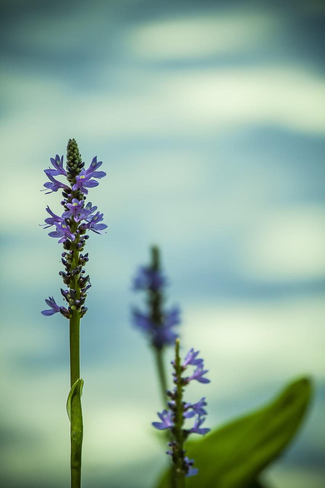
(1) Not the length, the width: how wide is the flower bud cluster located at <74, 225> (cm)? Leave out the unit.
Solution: 3.3
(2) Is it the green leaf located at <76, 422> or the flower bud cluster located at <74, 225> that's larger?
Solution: flower bud cluster
